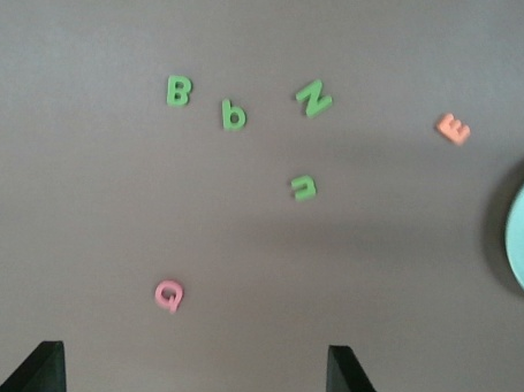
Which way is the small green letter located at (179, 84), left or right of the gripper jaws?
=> left
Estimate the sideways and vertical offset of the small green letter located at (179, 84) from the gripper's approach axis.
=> left by 4.1 centimeters, up by 15.8 centimeters
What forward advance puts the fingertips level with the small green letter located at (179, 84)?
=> approximately 34.3 centimeters
